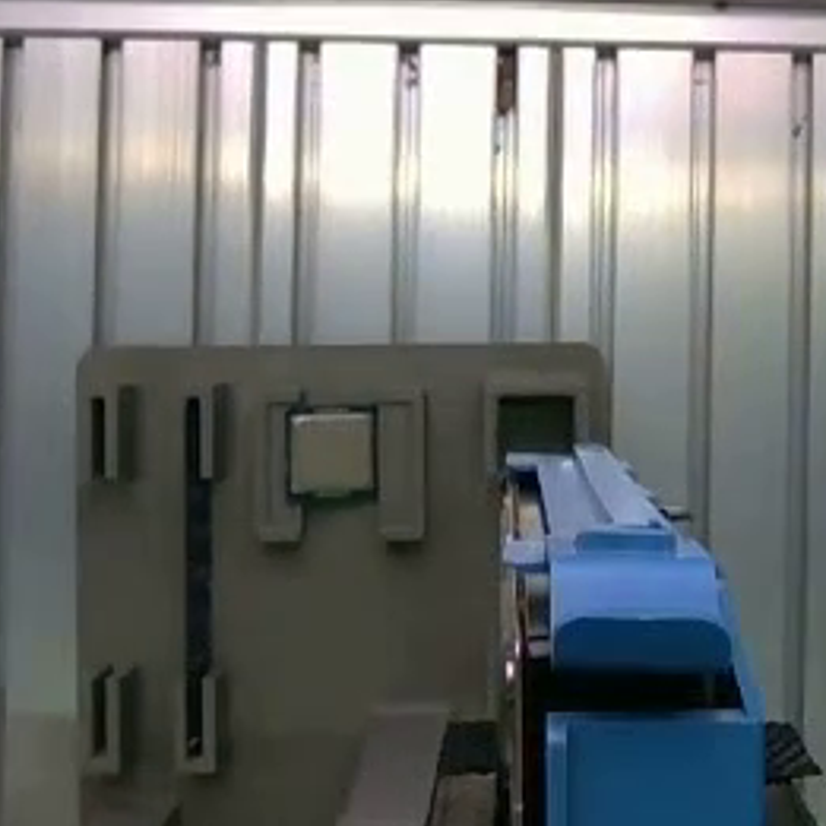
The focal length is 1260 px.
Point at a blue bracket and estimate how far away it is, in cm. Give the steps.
Position in the image: (653, 786)
Opposite edges: (546, 732), (758, 712)
Size in the image = √((758 − 546)² + (732 − 712)²) = 213 px
Actual size ≈ 2.0 cm
Depth = focal length × actual size / size in the image = 1260 × 2.0 / 213 = 11.8 cm
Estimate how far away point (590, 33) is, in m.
0.510
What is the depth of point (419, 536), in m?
0.486
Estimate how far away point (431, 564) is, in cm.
49.5
